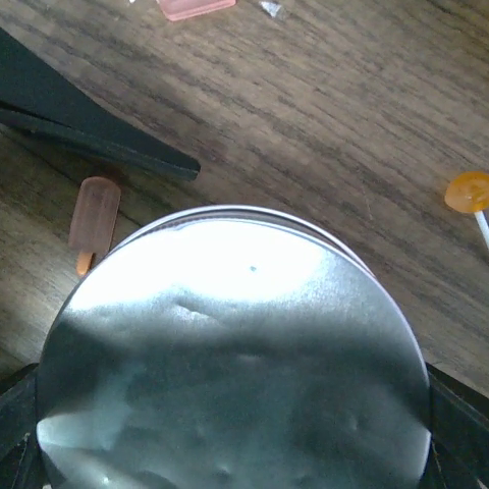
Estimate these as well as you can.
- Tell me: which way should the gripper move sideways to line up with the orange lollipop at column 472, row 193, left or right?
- right
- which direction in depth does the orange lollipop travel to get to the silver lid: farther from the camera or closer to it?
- closer
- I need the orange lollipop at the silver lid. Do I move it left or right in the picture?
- left
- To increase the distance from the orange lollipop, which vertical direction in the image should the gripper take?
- down
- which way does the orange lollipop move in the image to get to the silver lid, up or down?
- down
